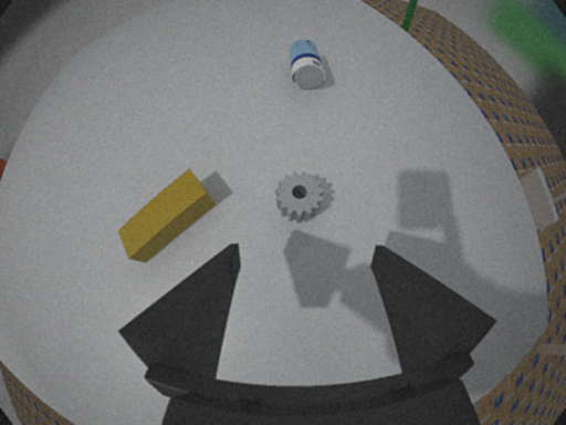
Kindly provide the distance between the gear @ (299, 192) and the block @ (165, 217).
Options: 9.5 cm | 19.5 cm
9.5 cm
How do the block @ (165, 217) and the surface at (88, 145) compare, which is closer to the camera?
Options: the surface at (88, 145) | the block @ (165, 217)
the block @ (165, 217)
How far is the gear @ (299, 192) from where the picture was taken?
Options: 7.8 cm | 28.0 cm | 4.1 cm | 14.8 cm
14.8 cm
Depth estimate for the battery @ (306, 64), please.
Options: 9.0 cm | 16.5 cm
16.5 cm
